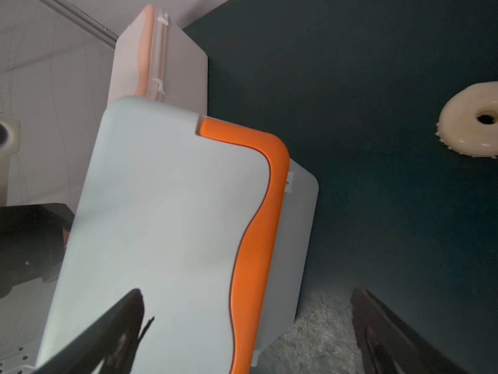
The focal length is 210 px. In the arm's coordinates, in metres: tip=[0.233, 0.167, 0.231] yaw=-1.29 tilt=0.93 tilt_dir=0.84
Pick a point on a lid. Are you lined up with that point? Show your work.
Lid: at (165, 209)
Going straight down, the gripper lands at: (345, 268)
Offset right in the picture ≈ -0.091 m
Offset up in the picture ≈ 0.050 m
Picture right, in the arm's axes = (cos(yaw), sin(yaw)) = (cos(-1.29), sin(-1.29)) = (0.277, -0.961)
Picture up, in the arm's axes = (-sin(yaw), cos(yaw)) = (0.961, 0.277)
Move = offset right × picture right + offset up × picture up = -0.091 × (0.277, -0.961) + 0.050 × (0.961, 0.277) = (0.023, 0.101) m
New position = tip + move = (0.233, 0.167) + (0.023, 0.101) = (0.256, 0.268) m
Length of the move = √(0.023² + 0.101²) = 0.104 m
Lined up (within 0.02 m)? 0.104 ≥ 0.02, so no
